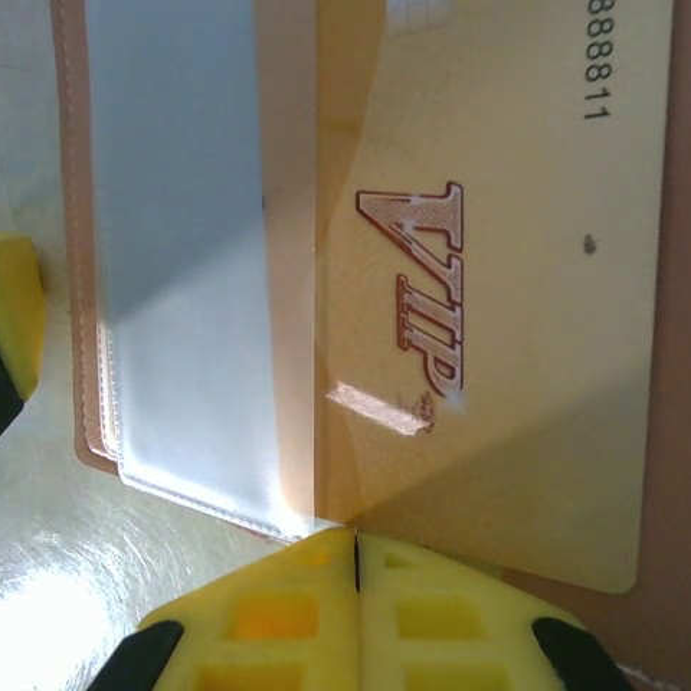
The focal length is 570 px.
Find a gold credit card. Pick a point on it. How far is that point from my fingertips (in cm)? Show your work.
Where the fingertips would meet: at (356, 560), depth ≈ 9.3 cm
Gold credit card: at (490, 130), depth ≈ 7.3 cm
Forward = object depth − fingertip depth = 7.3 − 9.3 = -2.0 cm
Right of the fingertips ≈ 1.7 cm
Down from the fingertips ≈ -6.3 cm
Total distance = √(forward² + right² + down²) = √((-2.0)² + 1.7² + (-6.3)²) = 6.8 cm
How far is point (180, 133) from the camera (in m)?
0.103
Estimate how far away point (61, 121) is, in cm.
12.7
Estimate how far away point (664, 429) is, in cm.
6.9
